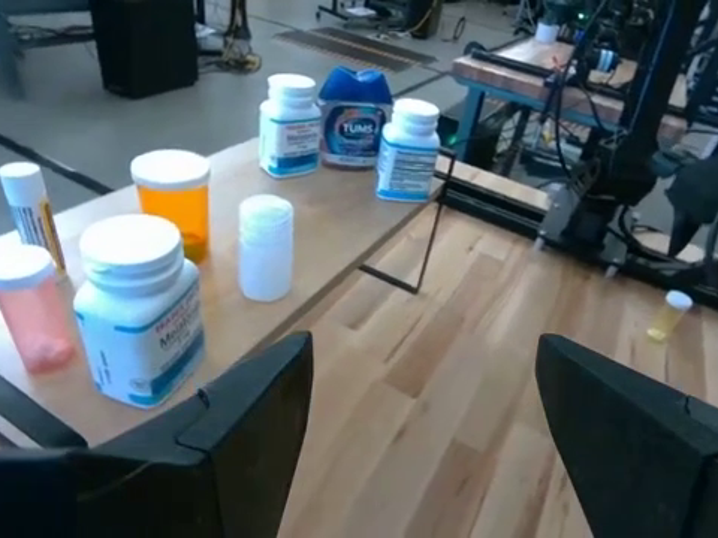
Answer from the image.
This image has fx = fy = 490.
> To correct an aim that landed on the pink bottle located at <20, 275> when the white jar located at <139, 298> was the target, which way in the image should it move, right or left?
right
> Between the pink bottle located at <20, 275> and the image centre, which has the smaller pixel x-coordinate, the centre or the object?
the object
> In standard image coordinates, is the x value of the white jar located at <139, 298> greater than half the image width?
no
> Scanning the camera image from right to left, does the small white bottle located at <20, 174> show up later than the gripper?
yes
